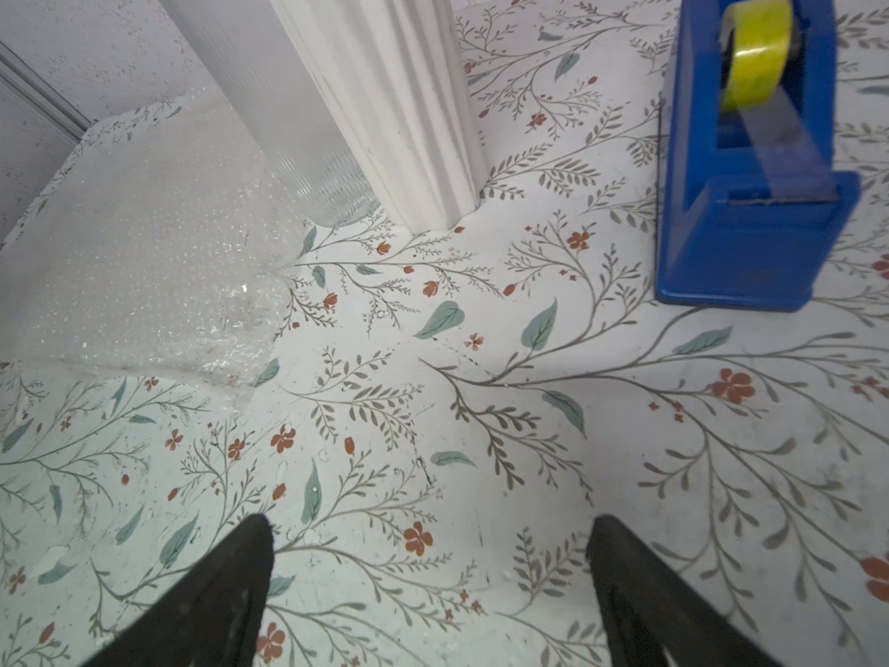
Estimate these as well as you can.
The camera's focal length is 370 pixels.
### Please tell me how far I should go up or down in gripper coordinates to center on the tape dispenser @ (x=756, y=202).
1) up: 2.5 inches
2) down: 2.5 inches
1

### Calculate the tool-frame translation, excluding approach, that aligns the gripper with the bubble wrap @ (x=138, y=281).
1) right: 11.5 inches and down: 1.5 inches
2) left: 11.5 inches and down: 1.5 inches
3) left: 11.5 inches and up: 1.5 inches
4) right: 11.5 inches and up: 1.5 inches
2

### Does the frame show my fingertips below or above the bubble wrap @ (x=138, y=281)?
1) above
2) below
2

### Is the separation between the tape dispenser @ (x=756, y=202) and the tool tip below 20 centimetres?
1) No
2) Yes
2

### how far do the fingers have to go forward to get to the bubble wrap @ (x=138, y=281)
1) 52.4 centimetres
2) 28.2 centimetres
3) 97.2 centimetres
2

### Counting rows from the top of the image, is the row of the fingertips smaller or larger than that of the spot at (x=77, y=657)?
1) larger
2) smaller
2

